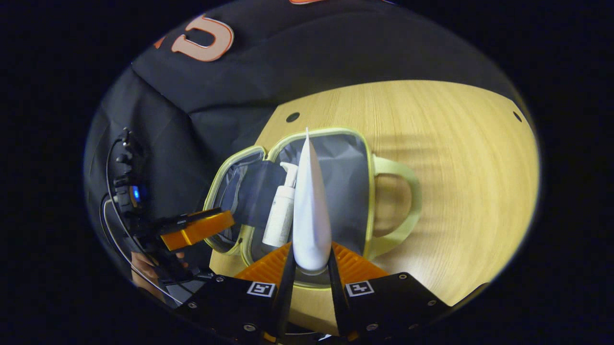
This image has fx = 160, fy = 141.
The distance from the camera to the white squeeze tube at (310, 210) comes out to 4.6 inches.
When the pump bottle at (279, 215) and point (292, 271) are compared by distance to the camera, the closer is point (292, 271).
The z-distance from the camera to point (306, 195) is 4.8 inches.
The vector from the white squeeze tube at (310, 210) to point (292, 271) has a length of 2.3 inches.
